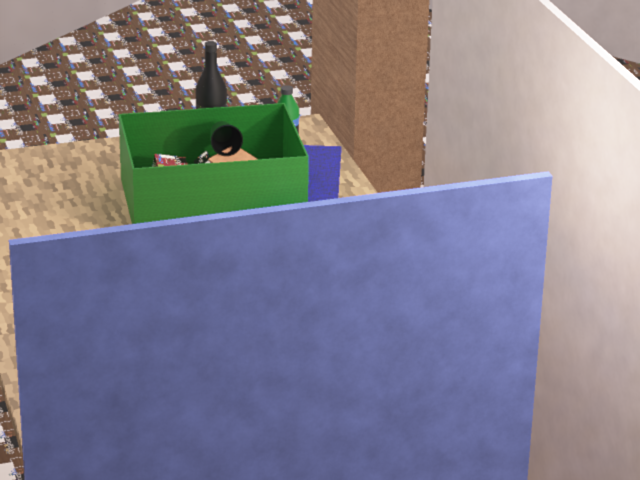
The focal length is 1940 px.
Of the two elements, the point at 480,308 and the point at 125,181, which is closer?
the point at 480,308

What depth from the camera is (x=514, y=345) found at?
3.772 m

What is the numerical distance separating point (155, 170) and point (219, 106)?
401 mm

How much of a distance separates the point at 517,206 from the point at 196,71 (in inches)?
156.12

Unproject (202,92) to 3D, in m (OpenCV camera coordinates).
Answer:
(-0.283, -0.355, 4.659)

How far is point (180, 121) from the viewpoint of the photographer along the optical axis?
4.618m

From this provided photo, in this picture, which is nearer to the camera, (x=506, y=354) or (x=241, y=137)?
(x=506, y=354)

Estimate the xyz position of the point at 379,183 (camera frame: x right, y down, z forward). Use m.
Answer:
(0.196, -0.186, 6.383)

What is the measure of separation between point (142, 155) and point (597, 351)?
1.192 m

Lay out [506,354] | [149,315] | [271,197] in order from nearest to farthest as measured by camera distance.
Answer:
[149,315]
[506,354]
[271,197]

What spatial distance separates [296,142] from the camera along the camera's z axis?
14.813 feet

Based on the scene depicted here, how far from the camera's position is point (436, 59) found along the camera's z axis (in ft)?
16.422

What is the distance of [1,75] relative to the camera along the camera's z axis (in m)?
7.386

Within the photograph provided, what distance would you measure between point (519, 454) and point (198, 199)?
3.234 feet

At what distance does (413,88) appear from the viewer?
625.6cm

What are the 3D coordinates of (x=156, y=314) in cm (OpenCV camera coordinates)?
(-29.5, 13.4, 349.4)

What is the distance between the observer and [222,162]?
436.1 cm

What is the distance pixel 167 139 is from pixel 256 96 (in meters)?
2.641

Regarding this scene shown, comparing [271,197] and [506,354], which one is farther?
[271,197]

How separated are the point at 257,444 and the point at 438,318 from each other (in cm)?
42.0

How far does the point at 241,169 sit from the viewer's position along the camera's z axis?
4.377m

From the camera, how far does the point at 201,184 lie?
4375 mm

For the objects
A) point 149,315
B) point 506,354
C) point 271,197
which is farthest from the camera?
point 271,197
